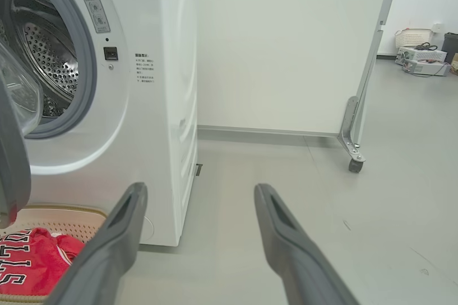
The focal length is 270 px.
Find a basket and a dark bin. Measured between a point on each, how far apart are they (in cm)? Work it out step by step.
Basket: at (410, 36), depth: about 263.0 cm
Dark bin: at (457, 42), depth: about 235.2 cm
Gap in the image plane: about 29.7 cm
Depth gap = 263.0 - 235.2 = 27.8 cm
Total distance = sqrt(gap in the image plane^2 + depth gap^2) = sqrt(29.7^2 + 27.8^2) = 40.7 cm
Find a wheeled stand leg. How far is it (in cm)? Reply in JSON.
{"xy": [353, 103], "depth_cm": 102.3}
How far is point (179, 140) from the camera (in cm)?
58.0
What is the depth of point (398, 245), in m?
0.677
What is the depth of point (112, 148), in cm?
51.9
